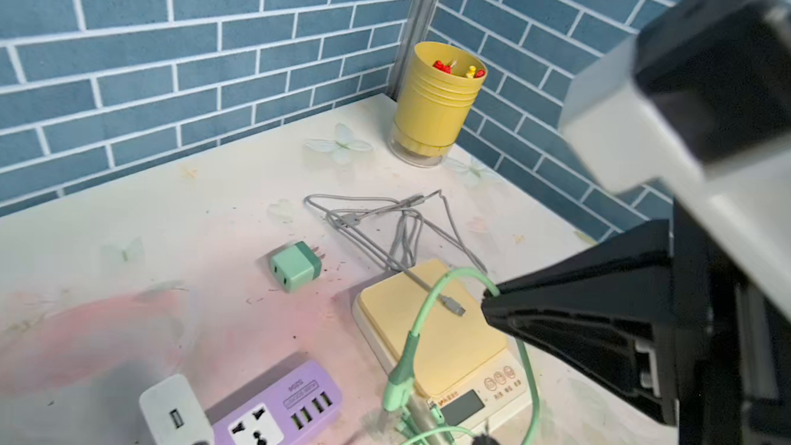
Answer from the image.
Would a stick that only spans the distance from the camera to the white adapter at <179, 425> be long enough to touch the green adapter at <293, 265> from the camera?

no

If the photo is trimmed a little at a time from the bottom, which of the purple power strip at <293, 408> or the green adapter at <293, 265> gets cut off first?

the purple power strip

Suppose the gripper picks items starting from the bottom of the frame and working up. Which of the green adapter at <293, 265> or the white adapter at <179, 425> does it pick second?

the green adapter

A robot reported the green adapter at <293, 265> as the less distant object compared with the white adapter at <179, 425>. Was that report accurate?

no

